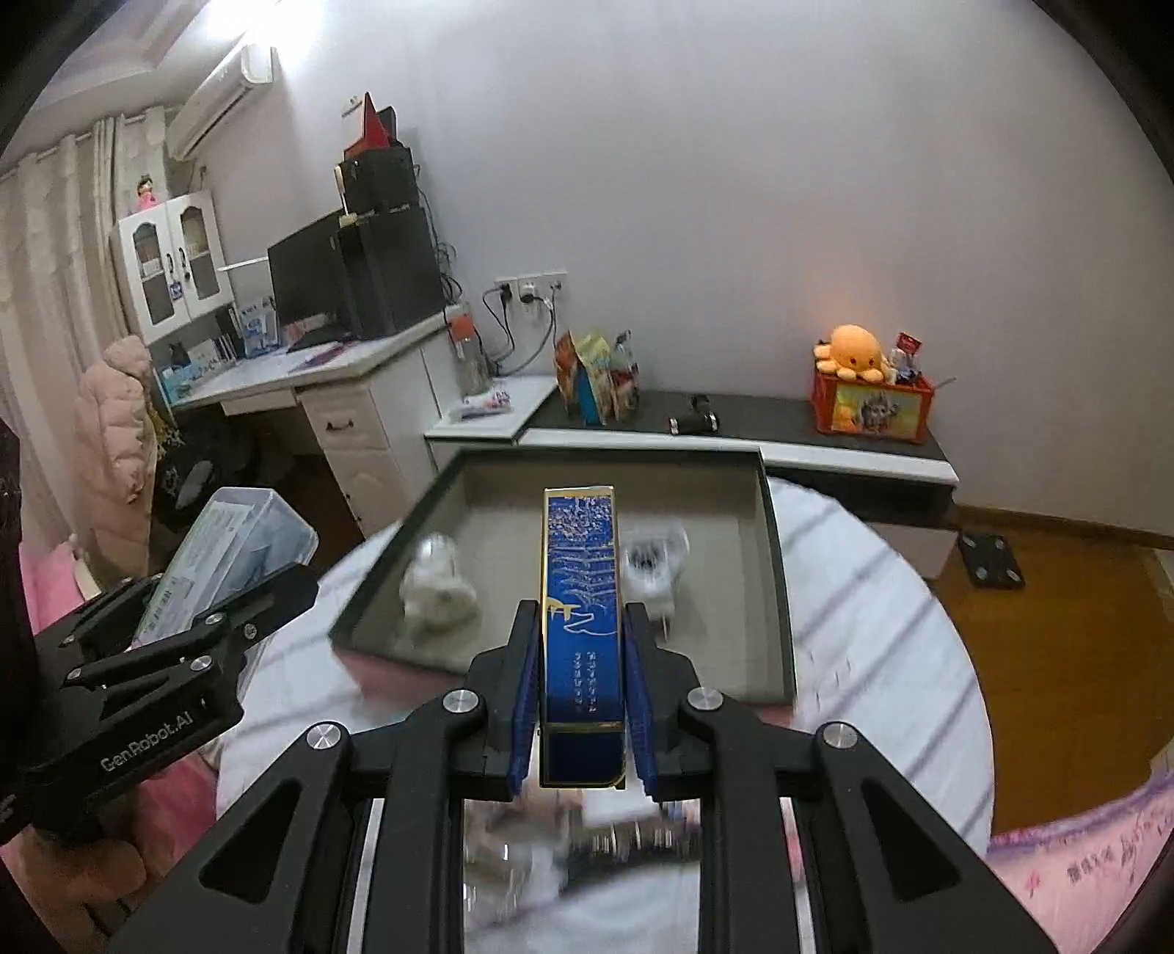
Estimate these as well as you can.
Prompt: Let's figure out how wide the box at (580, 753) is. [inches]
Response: 0.7 in

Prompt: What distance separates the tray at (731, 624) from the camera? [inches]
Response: 11.3 in

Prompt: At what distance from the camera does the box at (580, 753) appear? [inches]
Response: 3.4 in

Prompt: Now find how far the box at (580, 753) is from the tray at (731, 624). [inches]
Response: 8.9 in

